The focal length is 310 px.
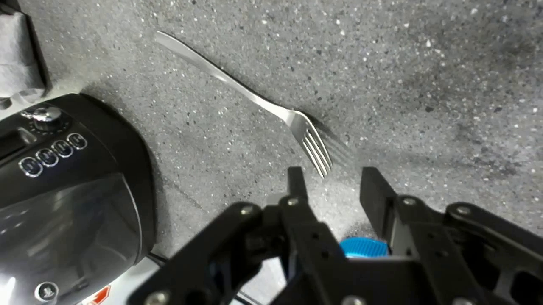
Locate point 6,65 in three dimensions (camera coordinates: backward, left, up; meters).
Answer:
(-0.383, 0.328, 0.109)

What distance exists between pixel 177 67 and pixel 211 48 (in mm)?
49

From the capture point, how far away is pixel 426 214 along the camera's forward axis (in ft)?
0.388

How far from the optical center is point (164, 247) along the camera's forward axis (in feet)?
1.610

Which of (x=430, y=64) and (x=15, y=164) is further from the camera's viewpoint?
(x=15, y=164)

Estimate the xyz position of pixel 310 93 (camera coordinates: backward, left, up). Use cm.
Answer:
(-21.1, -2.5, 4.1)

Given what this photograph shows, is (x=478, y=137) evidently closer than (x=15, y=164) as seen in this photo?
Yes

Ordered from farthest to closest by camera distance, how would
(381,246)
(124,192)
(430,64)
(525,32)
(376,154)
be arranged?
(124,192) → (381,246) → (376,154) → (430,64) → (525,32)

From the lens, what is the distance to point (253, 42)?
215 millimetres

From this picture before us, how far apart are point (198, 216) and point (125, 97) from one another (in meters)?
0.162

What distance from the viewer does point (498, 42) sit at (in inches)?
5.71

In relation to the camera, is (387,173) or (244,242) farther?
(387,173)

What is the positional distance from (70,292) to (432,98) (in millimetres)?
423

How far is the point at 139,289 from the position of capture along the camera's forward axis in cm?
8.2

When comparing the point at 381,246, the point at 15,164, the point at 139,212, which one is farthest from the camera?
the point at 139,212

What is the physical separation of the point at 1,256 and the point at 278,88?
302 mm

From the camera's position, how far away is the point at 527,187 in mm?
169

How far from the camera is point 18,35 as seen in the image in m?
0.366

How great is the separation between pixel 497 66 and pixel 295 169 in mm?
109

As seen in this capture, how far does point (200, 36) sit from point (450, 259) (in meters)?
0.220

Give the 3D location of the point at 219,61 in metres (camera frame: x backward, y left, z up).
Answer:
(-0.240, 0.042, 0.071)

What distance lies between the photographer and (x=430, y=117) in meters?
0.178

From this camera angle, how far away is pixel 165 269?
89 mm
